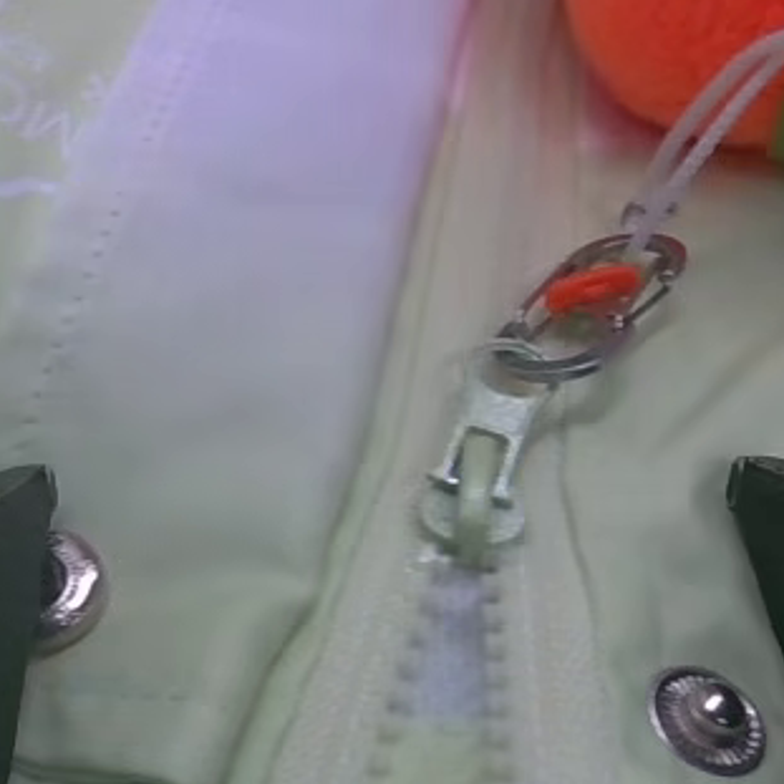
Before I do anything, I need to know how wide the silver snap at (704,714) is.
11 mm
